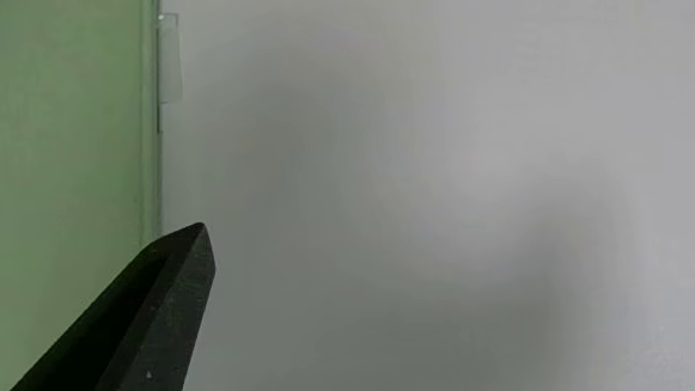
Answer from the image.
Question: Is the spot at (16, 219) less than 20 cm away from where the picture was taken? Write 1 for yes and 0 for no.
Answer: 0

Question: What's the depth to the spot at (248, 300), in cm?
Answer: Somewhere near 24.8 cm.

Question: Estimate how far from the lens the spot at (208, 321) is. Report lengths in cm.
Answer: Depth: 24.9 cm.

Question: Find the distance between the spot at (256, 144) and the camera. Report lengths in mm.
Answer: Approximately 260 mm.

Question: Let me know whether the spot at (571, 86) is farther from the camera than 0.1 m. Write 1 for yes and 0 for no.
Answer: 1

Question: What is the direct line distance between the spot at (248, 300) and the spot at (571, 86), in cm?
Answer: About 12.3 cm, straight-line.

